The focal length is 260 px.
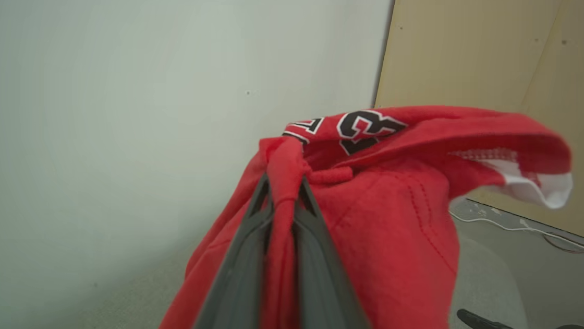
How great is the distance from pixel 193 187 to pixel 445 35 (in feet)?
3.112

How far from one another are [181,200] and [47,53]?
1.151 feet

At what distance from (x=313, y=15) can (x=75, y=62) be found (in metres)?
0.618

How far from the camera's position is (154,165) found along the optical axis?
18.86 inches

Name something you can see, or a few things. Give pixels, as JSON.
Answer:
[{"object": "garment", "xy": [387, 222]}]

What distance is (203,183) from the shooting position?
593 millimetres

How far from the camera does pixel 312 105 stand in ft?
2.866

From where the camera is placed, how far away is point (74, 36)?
31.9 cm

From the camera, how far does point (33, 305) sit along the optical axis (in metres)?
0.372

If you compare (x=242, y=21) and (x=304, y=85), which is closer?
(x=242, y=21)

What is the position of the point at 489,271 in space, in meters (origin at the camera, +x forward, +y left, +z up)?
(0.480, -0.358, -0.195)

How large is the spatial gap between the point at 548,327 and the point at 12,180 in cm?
79.8

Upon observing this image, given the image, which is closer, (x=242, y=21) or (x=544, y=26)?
(x=242, y=21)

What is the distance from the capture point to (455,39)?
86.1cm

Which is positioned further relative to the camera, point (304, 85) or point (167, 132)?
point (304, 85)

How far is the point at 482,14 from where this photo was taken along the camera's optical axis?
0.793m

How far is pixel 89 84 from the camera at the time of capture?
1.155ft

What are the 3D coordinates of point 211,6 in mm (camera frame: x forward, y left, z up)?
(473, 158, 310)
